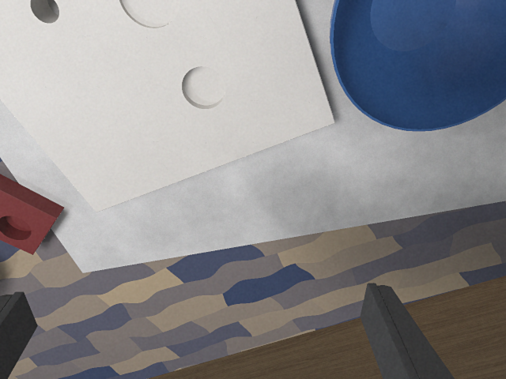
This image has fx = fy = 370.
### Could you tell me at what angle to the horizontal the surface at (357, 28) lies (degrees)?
45

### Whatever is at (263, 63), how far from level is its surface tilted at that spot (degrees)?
0

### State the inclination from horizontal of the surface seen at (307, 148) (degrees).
0

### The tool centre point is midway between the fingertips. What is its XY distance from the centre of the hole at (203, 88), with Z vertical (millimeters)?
19

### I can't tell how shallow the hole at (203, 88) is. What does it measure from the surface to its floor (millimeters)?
7

